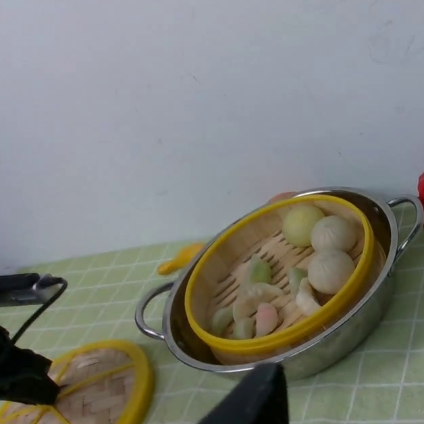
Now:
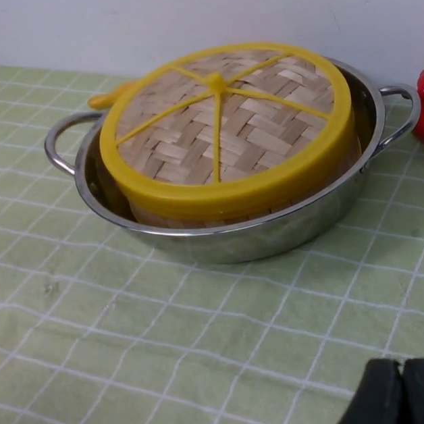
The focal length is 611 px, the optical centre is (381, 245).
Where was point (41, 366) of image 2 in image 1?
out of view
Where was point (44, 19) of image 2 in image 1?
[108, 213]
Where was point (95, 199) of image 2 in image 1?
[185, 354]
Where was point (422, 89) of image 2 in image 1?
[422, 192]
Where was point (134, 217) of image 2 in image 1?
[218, 361]
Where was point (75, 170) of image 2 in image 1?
[164, 334]
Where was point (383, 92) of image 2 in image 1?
[391, 204]
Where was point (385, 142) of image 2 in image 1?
[402, 246]
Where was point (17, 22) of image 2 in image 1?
[86, 221]
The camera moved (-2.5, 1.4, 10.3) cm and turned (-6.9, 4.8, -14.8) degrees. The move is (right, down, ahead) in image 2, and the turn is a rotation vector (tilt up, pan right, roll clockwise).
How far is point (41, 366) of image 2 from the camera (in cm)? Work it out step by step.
Match in image 1: out of view, so can't triangulate
Depth ≈ 48.9 cm
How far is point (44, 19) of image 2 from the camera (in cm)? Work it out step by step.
Match in image 1: (108, 213)
Lens distortion: small
With the camera's turn undone = (108, 213) rotated by (6.9, -4.8, 14.8) degrees = (66, 56)
Parallax in y = 56 − 19 = 37 px
Pixels from centre = 56 − 245 = -189 px
Depth = (focal length × move down − pixels from centre × move ahead) / parallax = (611 × 1.4 − (-189) × 10.3) / 37 = (855.4 − (-1946.7)) / 37 = 2802.1 / 37 = 75.7 cm
